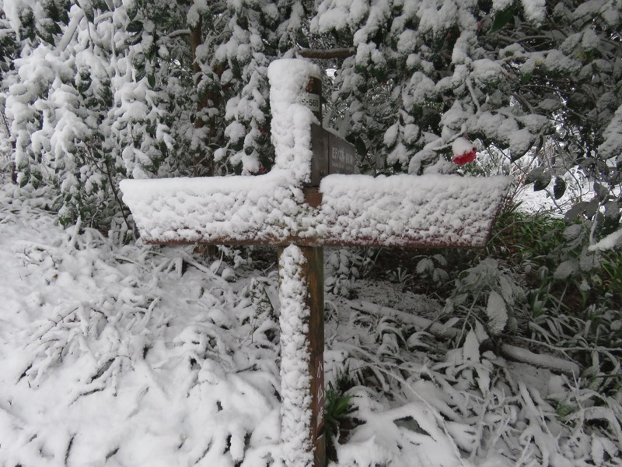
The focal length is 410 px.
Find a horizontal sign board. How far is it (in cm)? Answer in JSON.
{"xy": [330, 155], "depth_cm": 98.2}
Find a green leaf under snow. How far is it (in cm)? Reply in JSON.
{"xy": [496, 313], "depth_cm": 151.2}
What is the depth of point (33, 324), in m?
1.45
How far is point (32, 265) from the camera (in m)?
1.71
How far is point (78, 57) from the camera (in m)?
1.44
